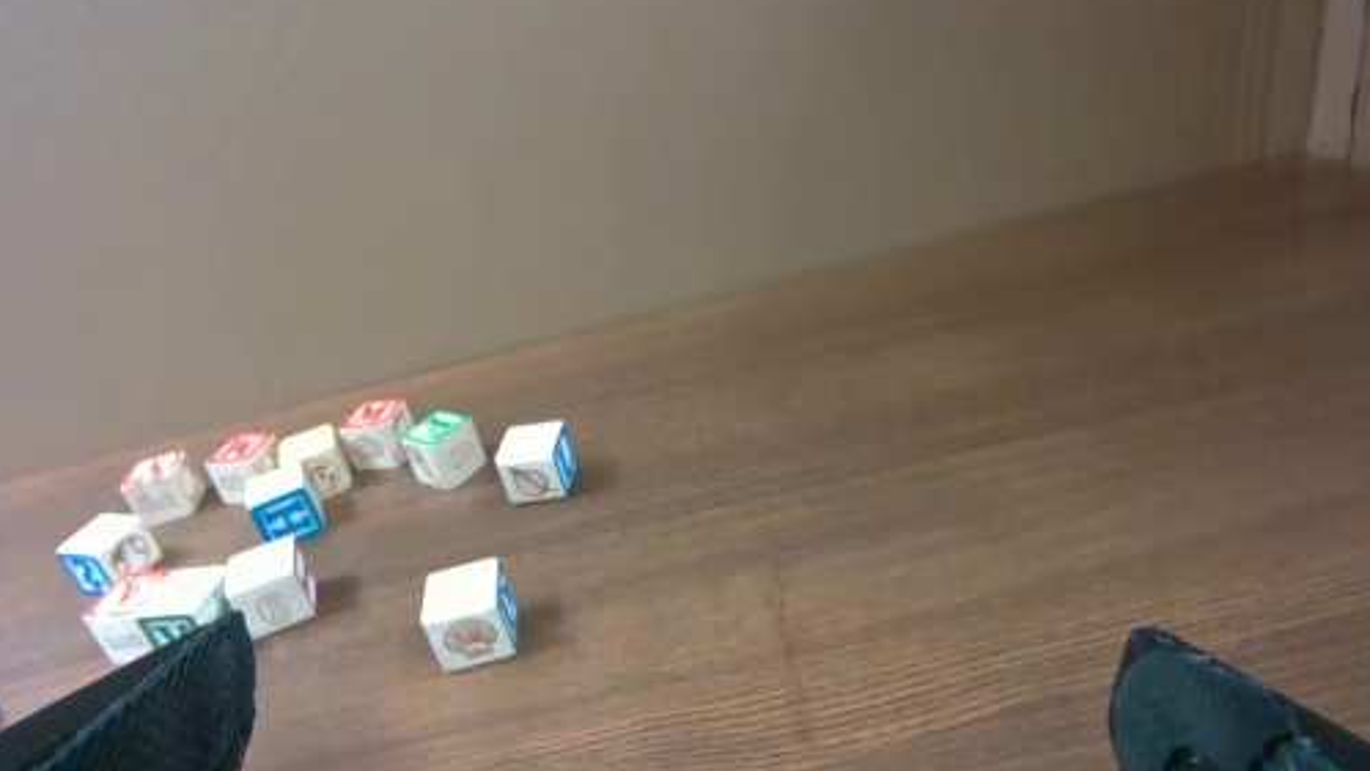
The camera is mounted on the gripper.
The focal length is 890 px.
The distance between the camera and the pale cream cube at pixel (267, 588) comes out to 39.5 cm.
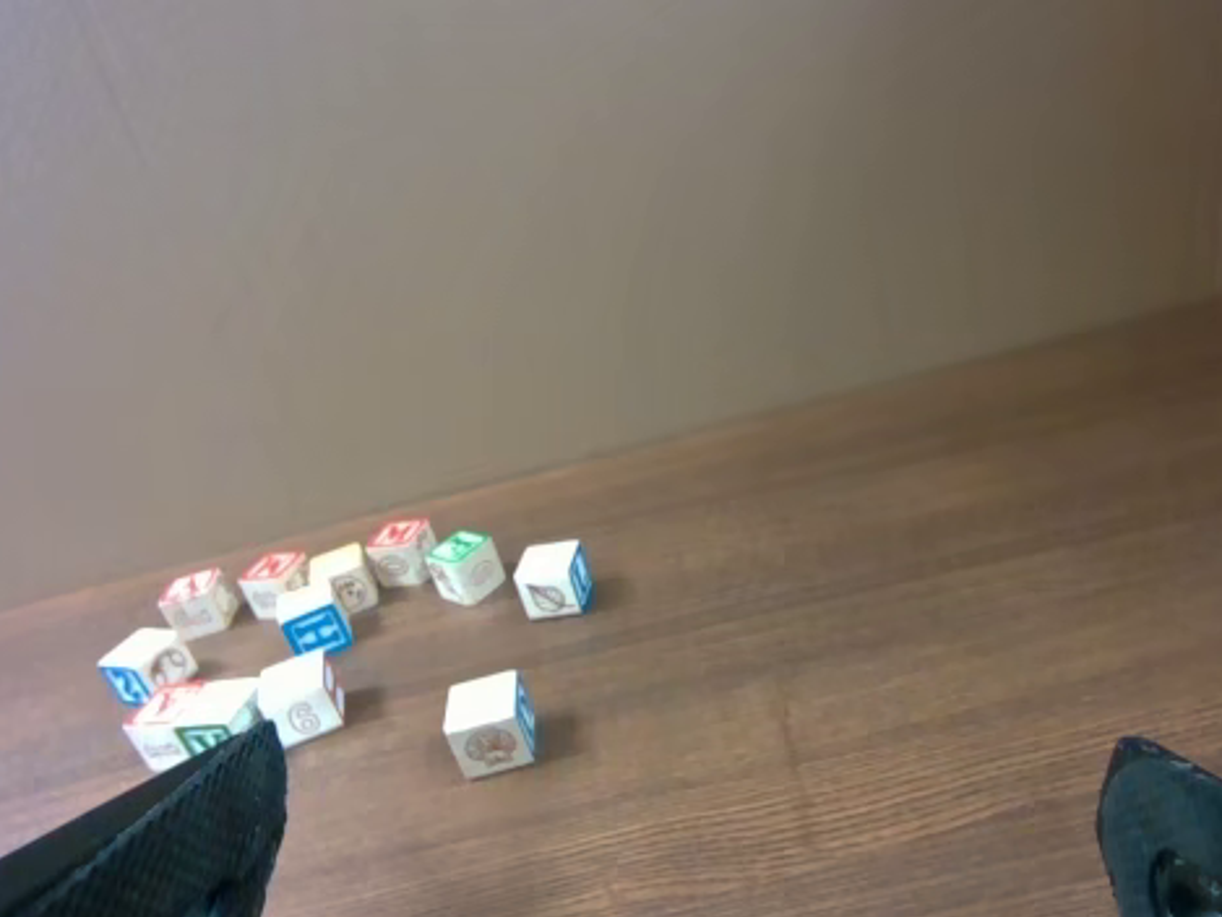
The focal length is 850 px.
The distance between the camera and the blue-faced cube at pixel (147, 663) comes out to 45.4 cm.
